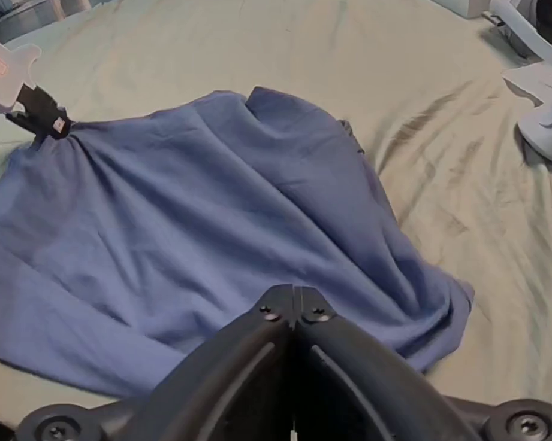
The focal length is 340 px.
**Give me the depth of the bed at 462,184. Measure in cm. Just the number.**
26.5

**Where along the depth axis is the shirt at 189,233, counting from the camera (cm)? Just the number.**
28.0

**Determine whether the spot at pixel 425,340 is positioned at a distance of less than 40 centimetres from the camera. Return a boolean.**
true

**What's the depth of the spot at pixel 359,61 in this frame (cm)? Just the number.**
39.7

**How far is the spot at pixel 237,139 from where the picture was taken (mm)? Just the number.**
306

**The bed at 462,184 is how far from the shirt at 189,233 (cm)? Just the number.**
23.5

